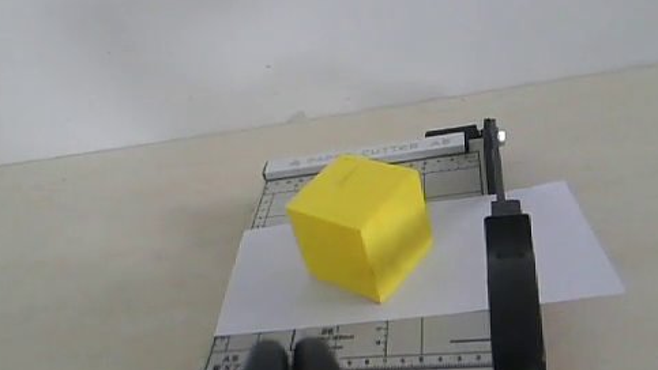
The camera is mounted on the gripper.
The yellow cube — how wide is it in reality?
roughly 84 mm
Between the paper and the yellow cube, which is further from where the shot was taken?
the paper
